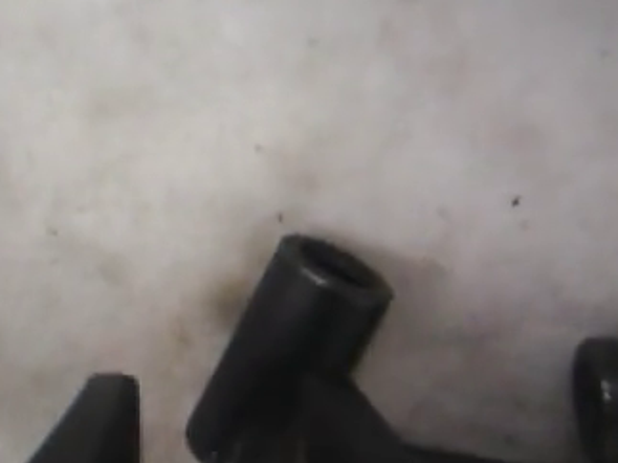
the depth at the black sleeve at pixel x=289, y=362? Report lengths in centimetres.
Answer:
13.0 cm.
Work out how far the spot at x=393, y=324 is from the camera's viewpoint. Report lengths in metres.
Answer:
It's roughly 0.143 m from the lens.
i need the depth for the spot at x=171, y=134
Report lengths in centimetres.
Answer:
Estimated at 13.7 cm.
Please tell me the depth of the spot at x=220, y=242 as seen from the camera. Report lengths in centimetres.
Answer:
Depth: 14.1 cm.
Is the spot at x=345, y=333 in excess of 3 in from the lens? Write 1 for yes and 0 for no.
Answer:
1
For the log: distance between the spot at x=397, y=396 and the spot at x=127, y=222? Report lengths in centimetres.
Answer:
Roughly 4.9 cm.
